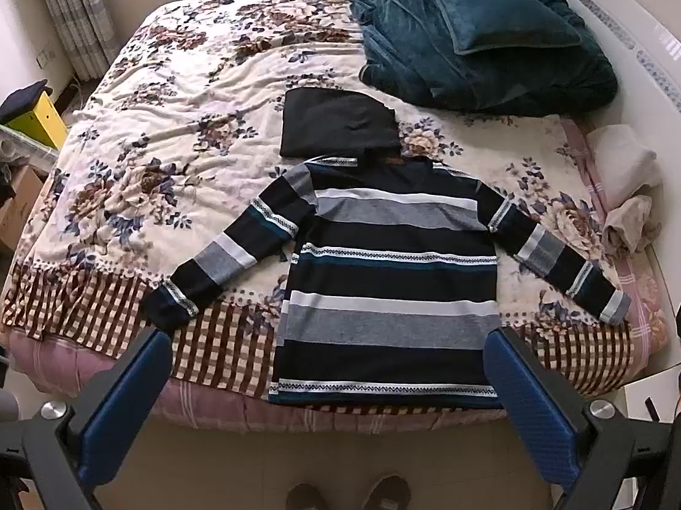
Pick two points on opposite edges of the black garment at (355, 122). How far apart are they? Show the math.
True size ≈ 31.3 cm
Edge pixels: (283, 122), (396, 122)
Size in the image = 396 - 283 = 113 px
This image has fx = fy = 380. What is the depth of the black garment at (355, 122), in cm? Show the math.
Distance from the camera = focal length × true size / size in the image = 380 × 31.3 / 113 = 105.3 cm
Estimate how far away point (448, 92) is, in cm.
100.6
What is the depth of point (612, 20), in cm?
95.4
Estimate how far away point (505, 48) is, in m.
0.941
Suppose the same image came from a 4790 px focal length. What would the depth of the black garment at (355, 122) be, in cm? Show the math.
Distance from the camera = focal length × true size / size in the image = 4790 × 31.3 / 113 = 1326.8 cm
